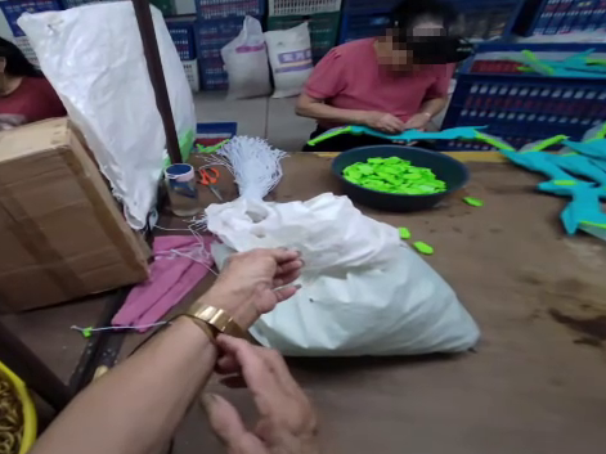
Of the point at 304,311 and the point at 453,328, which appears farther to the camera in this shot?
the point at 453,328

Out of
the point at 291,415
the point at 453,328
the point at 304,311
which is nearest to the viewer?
the point at 291,415

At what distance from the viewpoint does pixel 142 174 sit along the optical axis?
0.876m

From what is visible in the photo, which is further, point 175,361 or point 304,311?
point 304,311

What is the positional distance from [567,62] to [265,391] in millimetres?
2286

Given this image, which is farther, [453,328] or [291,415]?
[453,328]

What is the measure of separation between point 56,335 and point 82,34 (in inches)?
27.83

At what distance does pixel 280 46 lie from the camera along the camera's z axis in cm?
318.5

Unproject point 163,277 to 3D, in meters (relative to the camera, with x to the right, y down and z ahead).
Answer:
(-0.280, 0.140, 0.794)

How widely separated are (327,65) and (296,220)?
1.050m

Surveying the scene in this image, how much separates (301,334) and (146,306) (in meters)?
0.294

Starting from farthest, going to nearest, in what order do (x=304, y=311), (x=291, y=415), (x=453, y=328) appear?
(x=453, y=328) > (x=304, y=311) > (x=291, y=415)

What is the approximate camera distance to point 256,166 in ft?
3.738

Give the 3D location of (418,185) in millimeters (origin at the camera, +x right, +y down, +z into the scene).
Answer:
(272, -145, 1148)

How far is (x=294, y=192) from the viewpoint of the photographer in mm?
1105

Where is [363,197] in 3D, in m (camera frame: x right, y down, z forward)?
(0.143, -0.104, 1.127)

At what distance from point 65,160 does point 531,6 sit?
3.994m

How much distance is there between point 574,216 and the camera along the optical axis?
1.089 m

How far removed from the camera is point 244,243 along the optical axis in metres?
0.691

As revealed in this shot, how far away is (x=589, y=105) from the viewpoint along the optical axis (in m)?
1.722

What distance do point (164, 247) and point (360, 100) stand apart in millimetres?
1028

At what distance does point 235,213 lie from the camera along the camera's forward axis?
2.761 feet

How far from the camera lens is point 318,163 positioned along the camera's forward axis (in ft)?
4.152
